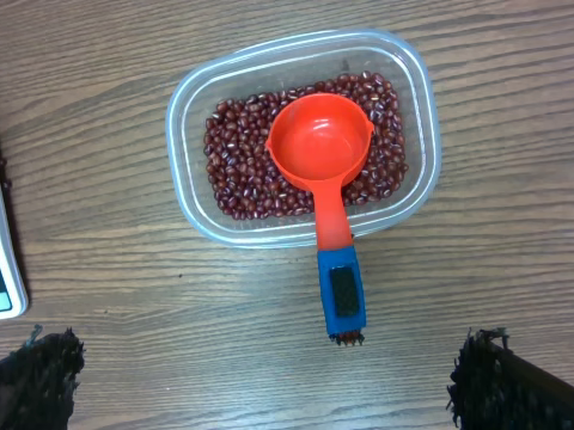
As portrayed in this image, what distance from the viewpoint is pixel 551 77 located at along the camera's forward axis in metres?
0.28

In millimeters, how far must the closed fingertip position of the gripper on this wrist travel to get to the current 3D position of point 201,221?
153

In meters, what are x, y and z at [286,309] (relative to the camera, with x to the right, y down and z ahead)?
(-0.001, 0.076, 0.311)

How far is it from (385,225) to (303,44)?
0.12 metres

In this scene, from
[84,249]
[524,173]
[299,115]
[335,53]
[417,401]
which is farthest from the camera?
[84,249]

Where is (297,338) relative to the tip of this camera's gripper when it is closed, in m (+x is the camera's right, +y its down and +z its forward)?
(0.012, 0.065, 0.217)

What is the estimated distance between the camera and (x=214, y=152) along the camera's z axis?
26.9 cm

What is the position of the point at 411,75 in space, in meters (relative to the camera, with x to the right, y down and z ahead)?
(0.071, -0.079, 0.222)

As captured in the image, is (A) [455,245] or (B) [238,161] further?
(A) [455,245]

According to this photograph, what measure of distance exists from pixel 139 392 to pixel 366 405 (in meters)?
0.19

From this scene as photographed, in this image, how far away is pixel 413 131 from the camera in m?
0.24

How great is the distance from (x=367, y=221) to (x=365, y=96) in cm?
8.6

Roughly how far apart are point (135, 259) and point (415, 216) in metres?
0.23

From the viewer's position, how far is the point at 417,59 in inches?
8.53

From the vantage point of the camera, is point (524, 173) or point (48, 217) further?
point (48, 217)

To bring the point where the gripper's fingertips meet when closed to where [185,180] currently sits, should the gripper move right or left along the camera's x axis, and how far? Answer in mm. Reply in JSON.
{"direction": "left", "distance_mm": 59}

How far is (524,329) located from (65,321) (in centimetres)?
37.3

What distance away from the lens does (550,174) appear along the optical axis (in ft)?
0.93

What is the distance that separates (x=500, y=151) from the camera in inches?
11.24

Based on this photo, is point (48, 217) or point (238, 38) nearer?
point (238, 38)

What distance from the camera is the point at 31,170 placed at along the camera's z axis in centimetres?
32.7

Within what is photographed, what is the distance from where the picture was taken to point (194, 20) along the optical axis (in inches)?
11.92

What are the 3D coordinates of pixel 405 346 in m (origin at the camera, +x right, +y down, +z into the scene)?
(0.091, 0.102, 0.303)

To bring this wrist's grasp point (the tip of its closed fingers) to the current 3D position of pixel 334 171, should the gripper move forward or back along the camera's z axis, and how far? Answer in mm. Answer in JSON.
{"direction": "forward", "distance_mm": 161}

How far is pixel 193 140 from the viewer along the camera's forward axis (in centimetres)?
25.2

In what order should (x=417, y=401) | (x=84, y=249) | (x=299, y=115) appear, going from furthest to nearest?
(x=84, y=249) > (x=417, y=401) > (x=299, y=115)

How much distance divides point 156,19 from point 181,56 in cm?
3.7
